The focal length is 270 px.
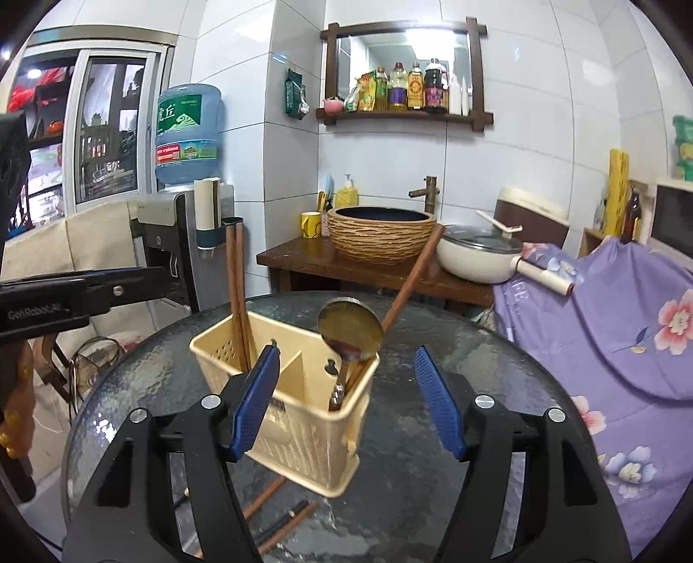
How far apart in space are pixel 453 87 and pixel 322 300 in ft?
3.10

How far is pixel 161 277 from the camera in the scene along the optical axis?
0.428 feet

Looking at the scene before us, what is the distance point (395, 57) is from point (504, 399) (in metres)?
1.31

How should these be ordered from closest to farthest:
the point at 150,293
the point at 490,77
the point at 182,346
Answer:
the point at 150,293 < the point at 182,346 < the point at 490,77

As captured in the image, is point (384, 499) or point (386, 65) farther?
point (386, 65)

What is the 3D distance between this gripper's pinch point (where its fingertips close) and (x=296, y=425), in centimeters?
7.5

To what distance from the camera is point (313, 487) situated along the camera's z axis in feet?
0.68

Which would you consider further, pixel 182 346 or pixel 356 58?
pixel 356 58

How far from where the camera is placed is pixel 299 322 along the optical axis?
0.52 m

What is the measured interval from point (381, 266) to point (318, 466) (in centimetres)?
68.5

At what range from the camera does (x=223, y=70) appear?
0.77 metres

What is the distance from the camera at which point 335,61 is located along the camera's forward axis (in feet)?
3.13

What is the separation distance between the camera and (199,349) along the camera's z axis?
0.608ft

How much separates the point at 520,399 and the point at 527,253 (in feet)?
1.68

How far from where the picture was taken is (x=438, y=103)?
80.3cm

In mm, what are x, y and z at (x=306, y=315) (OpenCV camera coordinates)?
(-83, 75, 548)

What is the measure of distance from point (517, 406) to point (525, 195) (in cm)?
74.4

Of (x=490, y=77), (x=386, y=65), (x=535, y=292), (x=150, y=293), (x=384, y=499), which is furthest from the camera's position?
(x=386, y=65)

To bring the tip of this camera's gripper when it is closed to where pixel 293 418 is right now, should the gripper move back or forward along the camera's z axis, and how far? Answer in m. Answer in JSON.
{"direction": "forward", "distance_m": 0.026}

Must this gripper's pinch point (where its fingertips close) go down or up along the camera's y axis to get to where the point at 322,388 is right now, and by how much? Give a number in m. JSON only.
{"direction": "down", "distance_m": 0.062}

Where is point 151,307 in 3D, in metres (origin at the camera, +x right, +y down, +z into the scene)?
(-0.883, 0.129, 0.972)

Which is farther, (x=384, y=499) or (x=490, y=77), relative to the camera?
(x=490, y=77)

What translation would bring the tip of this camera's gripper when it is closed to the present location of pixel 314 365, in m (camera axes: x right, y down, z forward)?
(-0.029, 0.039, 0.095)

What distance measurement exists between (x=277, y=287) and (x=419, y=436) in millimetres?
882

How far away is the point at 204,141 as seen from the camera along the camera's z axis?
2.522 feet

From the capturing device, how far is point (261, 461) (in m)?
0.23

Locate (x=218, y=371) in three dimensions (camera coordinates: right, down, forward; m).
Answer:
(-0.097, 0.070, 0.178)
